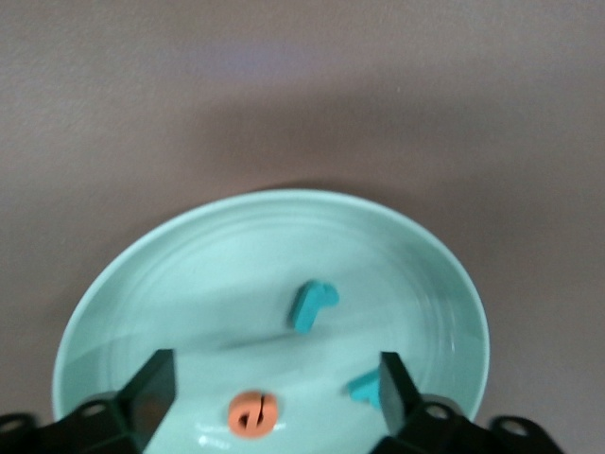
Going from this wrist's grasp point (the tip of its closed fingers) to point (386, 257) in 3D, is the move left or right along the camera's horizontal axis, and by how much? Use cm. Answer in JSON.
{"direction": "right", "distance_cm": 4.9}

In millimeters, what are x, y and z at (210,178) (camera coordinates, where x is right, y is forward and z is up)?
(-41, 159, 22)

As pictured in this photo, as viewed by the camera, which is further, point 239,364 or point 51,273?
point 239,364

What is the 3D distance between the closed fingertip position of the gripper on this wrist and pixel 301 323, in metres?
0.02

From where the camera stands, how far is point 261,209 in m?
0.15

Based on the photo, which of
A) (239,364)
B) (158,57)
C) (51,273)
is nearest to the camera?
(158,57)

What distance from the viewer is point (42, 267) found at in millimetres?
161

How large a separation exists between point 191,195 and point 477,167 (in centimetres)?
13.4

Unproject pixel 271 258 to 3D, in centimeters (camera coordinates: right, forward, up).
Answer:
(-1.5, 16.9, -1.4)

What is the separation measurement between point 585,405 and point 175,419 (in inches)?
10.01

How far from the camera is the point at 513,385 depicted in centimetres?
22.2

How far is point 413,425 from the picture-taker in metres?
0.10

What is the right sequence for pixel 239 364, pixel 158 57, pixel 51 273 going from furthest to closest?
pixel 239 364 > pixel 51 273 > pixel 158 57

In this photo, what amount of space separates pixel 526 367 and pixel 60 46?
0.934 feet

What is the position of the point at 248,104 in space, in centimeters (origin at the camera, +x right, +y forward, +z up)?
(-2.4, 15.2, 5.2)

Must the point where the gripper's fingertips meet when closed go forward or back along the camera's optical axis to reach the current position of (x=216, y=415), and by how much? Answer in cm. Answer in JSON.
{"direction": "forward", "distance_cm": 2.8}

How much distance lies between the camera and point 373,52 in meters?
0.15

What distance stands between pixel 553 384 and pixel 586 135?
0.15 metres

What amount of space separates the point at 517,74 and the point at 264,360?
18.2cm

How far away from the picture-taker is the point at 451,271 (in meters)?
0.16

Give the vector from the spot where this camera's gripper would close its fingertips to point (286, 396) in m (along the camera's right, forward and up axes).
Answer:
(0.001, 0.031, -0.030)

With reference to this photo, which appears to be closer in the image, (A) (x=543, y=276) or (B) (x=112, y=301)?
(B) (x=112, y=301)

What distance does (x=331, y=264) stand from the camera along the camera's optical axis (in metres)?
0.17

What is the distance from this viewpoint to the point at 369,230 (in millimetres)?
163

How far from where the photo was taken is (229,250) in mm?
164

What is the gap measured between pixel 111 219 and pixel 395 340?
0.15m

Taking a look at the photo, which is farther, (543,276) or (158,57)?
(543,276)
